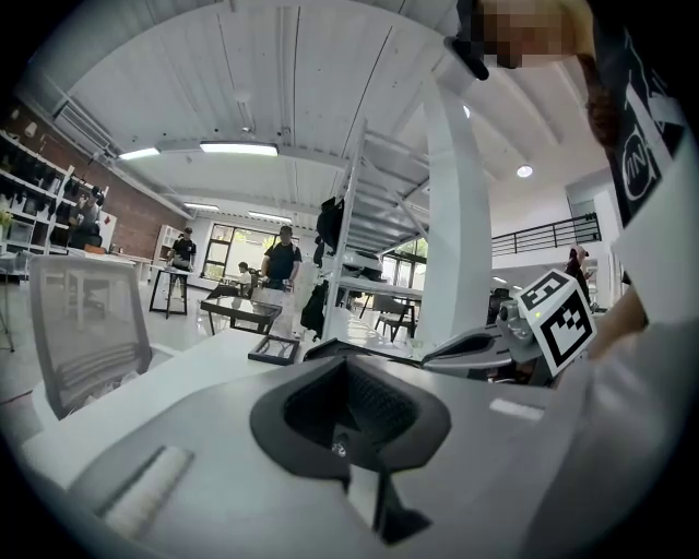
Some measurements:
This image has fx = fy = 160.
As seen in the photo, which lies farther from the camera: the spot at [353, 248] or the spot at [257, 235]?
spot at [257, 235]
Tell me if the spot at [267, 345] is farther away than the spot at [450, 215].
no
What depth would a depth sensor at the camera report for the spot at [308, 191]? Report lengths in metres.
3.47
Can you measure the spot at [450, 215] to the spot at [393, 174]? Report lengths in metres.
0.69
